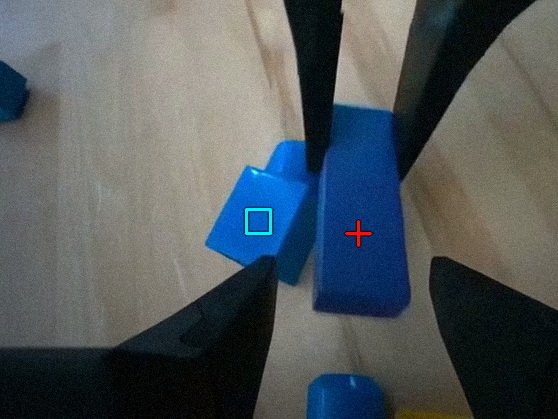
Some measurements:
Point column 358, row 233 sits 1.3 cm from the gripper's fingertips.
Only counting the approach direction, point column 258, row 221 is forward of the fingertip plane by 4.3 cm.
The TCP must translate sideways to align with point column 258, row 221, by 3.4 cm left.
